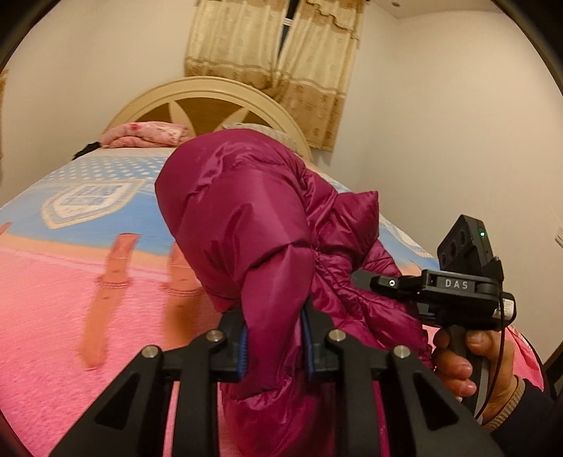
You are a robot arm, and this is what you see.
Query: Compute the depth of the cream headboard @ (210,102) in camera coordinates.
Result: 1.44m
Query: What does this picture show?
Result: A hand-held black gripper is holding up a shiny magenta padded garment in a bedroom, with a patterned bed and curtains behind it.
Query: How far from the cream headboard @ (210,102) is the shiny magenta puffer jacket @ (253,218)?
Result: 1.81m
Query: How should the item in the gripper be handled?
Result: Grip the fabric firmly without snagging it.
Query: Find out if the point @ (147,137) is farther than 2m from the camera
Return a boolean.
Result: false
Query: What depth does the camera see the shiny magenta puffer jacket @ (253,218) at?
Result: 0.09m
